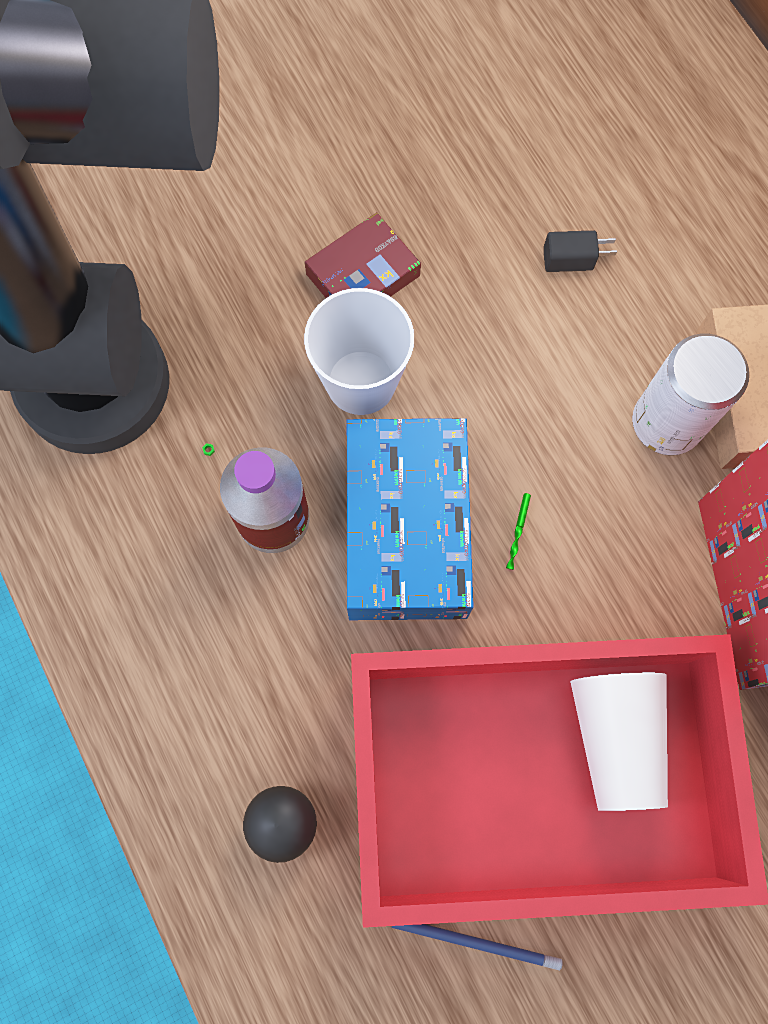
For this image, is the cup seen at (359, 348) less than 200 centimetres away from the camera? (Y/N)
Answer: Y.
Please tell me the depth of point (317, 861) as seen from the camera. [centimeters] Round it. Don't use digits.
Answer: Eighty-one centimetres.
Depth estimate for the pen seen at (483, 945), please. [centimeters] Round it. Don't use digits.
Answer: Seventy-nine centimetres.
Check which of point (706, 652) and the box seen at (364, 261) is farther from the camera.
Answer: The box seen at (364, 261).
